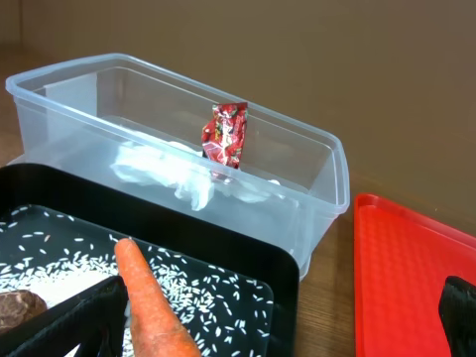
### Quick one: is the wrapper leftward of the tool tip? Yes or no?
Yes

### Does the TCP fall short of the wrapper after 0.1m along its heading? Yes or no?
Yes

